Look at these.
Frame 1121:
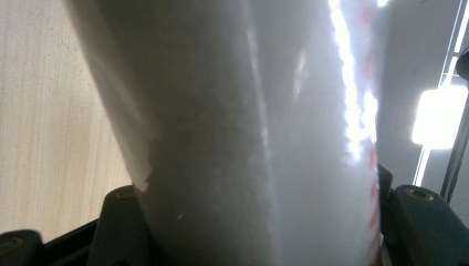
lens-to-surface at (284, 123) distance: 5.2 cm.
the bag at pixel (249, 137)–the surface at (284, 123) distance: 0.8 cm.
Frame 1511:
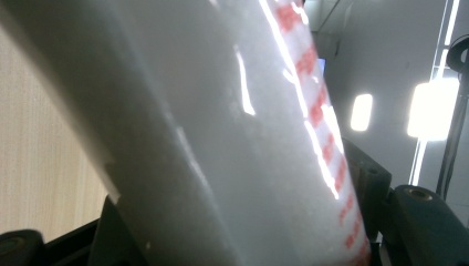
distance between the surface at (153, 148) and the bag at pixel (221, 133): 1.4 cm.
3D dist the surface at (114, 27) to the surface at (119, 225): 5.3 cm.
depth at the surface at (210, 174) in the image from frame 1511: 5.0 cm.
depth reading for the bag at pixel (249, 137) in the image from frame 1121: 5.2 cm.
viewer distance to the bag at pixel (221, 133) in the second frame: 4.9 cm.
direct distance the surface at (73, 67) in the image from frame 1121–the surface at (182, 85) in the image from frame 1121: 19.1 cm.
